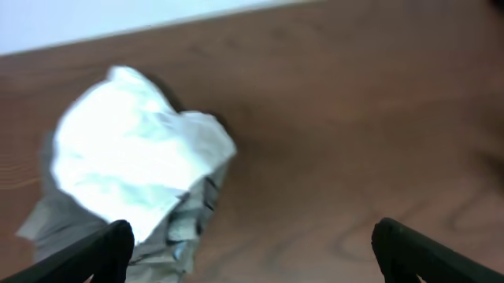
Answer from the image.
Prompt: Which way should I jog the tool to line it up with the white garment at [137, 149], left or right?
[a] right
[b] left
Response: [b]

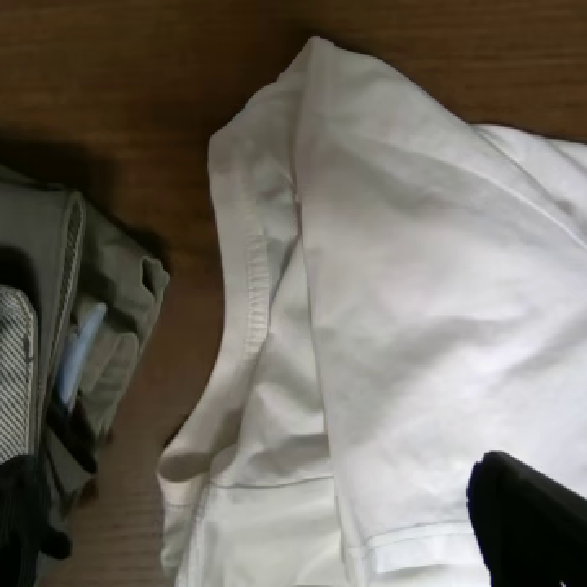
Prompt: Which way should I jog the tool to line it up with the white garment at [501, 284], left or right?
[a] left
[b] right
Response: [b]

